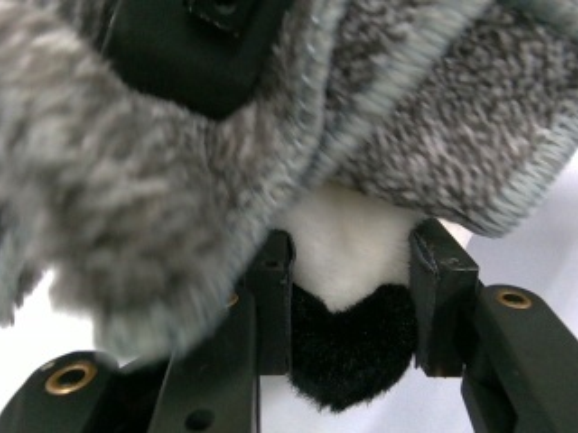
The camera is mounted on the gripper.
Given 1.3 inches, is the cloth at (197, 136) nearer the camera than that?
nope
So how far is the surface at (277, 417) from the cloth at (197, 136)? Roughly is fine.
4 inches
Need the farther of the surface at (275, 109) and the surface at (277, 417) from the camera.
the surface at (277, 417)
